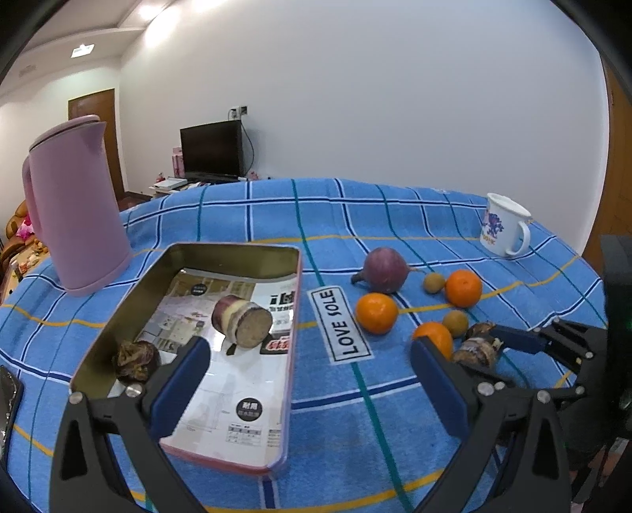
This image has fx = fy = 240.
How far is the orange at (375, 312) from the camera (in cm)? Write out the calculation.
Actual size: about 3.6 cm
Opposite edges: (366, 331), (385, 294)
Size in the image = sqrt((385 - 366)^2 + (331 - 294)^2) = 42 px
Depth = focal length * actual size / size in the image = 240 * 3.6 / 42 = 20.6 cm
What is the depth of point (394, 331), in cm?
21.0
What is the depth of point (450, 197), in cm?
42.7
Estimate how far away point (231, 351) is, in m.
0.186
